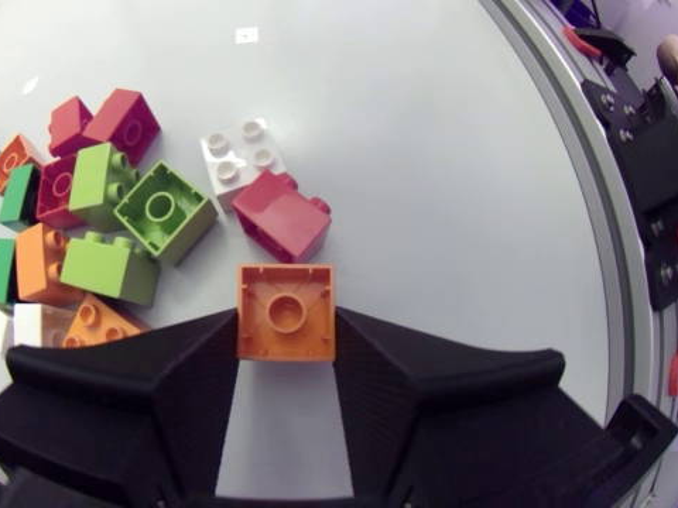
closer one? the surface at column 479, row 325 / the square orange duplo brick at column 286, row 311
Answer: The square orange duplo brick at column 286, row 311.
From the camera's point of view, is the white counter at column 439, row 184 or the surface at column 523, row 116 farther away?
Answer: The surface at column 523, row 116.
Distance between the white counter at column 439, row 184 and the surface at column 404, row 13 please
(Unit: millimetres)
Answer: 159 millimetres.
